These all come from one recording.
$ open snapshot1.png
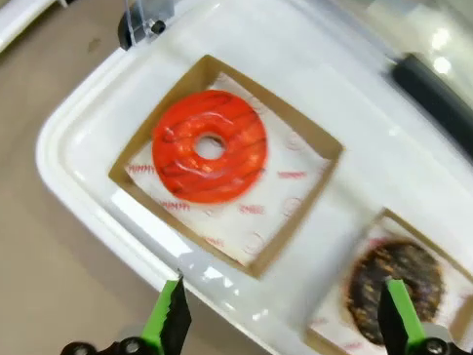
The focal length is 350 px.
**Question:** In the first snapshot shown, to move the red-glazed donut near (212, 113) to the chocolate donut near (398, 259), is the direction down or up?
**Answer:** down

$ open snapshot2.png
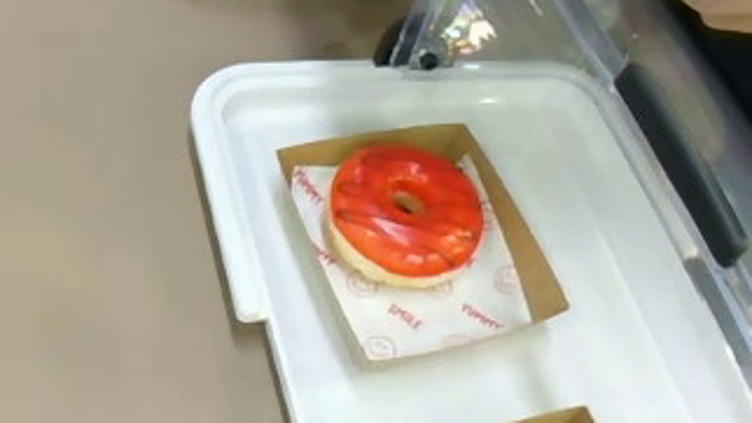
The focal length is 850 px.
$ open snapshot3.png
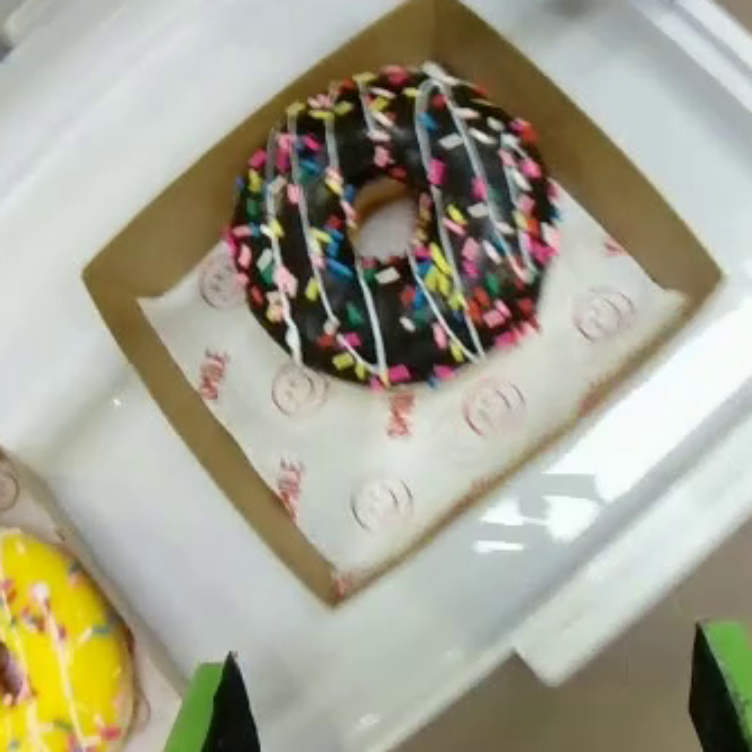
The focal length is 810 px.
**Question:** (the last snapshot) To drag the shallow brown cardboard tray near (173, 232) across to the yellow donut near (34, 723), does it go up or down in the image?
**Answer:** down

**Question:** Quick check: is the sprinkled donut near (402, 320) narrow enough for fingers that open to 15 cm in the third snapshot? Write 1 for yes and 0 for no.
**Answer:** 1

